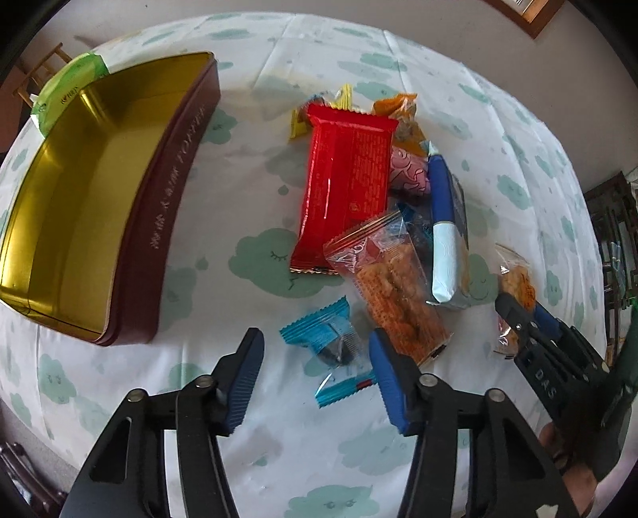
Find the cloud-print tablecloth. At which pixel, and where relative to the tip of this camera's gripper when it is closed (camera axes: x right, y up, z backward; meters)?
[239, 191], offset (-0.054, 0.089, -0.028)

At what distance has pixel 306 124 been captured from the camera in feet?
0.561

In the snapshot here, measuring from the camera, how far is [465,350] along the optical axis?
159mm

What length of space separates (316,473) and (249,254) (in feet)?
0.504

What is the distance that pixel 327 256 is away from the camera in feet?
0.445

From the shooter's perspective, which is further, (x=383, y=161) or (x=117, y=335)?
(x=383, y=161)

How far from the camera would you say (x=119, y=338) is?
0.087 metres

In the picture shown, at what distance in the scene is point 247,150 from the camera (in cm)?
16.8

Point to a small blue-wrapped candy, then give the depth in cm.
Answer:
(325,339), 12.3 cm

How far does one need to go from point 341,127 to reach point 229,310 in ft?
0.435

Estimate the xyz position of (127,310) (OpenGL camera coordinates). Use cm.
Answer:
(-9.2, -1.9, -9.1)

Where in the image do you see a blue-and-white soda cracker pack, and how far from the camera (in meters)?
[445,223], 0.137 meters

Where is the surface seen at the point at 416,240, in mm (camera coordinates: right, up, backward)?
(64, 19, -150)

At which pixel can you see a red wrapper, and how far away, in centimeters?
(347,187), 14.2 centimeters

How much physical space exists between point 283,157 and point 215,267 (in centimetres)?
9.5

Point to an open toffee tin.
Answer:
[72, 199]

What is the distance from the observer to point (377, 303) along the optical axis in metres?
0.133

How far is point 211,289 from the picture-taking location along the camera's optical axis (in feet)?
0.462

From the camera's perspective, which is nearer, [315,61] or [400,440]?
[400,440]

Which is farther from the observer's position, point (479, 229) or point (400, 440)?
point (479, 229)

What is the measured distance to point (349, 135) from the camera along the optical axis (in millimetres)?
136

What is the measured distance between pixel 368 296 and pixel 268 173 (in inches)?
4.33
